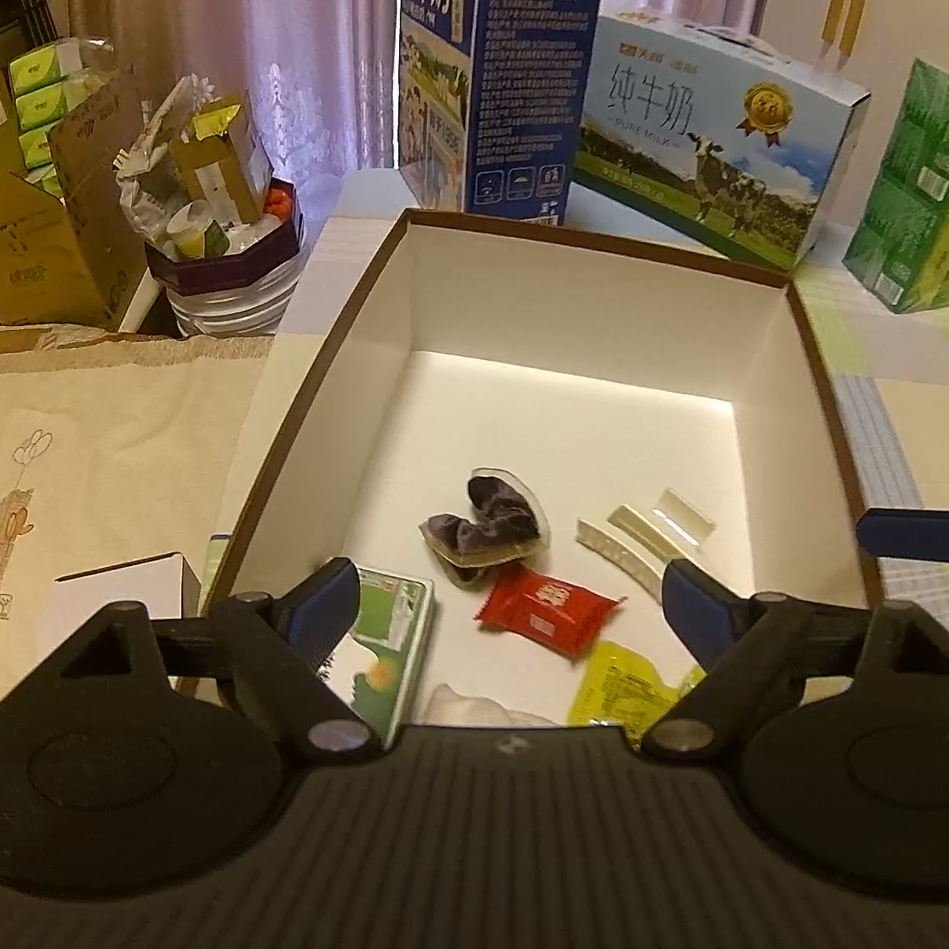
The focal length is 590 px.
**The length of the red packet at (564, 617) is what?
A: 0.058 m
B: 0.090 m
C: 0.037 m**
A

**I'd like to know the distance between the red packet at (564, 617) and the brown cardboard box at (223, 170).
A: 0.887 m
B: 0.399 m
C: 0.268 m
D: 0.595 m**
A

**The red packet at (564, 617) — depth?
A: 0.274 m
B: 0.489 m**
A

